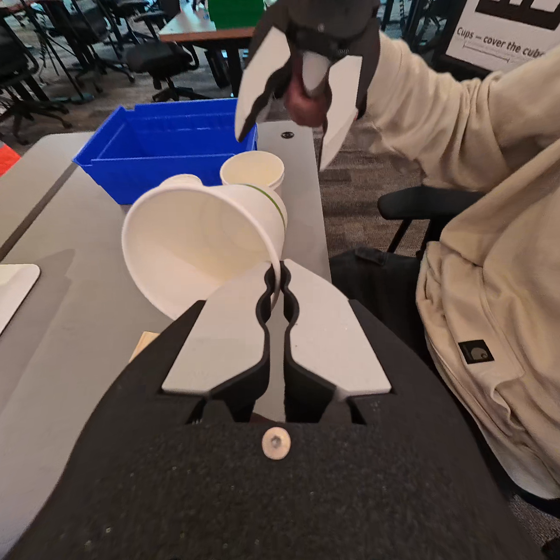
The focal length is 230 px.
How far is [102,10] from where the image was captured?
257.2 centimetres

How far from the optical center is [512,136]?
1.091 ft

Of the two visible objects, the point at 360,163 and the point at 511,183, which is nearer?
the point at 511,183

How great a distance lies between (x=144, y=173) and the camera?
414 millimetres

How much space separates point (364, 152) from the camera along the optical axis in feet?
5.990

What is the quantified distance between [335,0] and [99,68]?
434.4 centimetres

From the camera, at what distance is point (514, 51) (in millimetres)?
435

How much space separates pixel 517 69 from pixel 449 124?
92 millimetres

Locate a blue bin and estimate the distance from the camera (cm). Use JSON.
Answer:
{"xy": [157, 145], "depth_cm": 56.4}

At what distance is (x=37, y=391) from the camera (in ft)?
0.971

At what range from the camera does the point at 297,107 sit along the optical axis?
0.821ft

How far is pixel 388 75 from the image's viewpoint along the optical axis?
286 millimetres

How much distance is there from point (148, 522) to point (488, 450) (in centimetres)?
51.2

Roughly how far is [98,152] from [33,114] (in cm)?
337.3

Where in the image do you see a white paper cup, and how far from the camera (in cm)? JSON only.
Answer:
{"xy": [194, 242], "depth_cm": 15.2}

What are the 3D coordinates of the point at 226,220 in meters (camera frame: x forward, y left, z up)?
(0.146, 0.033, 0.037)

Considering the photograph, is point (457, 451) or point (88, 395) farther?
point (88, 395)

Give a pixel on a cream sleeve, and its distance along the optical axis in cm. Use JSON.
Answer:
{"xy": [454, 127], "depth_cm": 35.3}

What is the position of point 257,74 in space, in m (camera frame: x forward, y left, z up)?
(0.205, 0.019, 0.179)

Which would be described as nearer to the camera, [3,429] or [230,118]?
[3,429]
